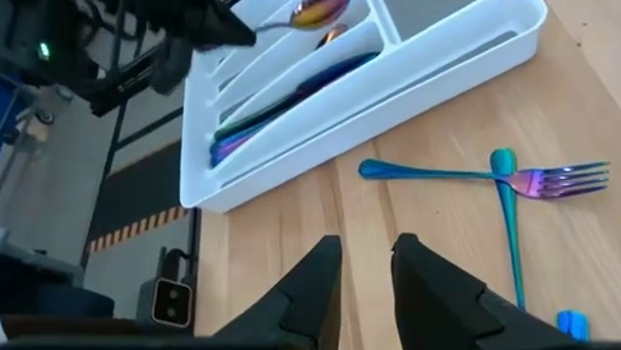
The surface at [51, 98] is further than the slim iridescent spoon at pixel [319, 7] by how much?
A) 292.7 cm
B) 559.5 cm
A) 292.7 cm
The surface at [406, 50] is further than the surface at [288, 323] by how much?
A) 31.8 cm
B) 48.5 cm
A) 31.8 cm
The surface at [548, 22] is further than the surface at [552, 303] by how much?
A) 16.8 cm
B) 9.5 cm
B) 9.5 cm
